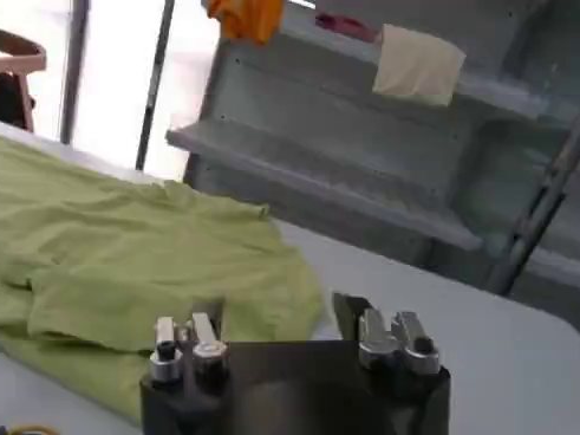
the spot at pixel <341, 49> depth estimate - 98.7 cm.
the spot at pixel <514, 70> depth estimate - 121.8 cm.
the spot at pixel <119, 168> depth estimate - 53.7 cm.
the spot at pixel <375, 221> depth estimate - 142.2 cm.
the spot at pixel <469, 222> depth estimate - 118.5 cm.
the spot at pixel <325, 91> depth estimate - 133.9 cm.
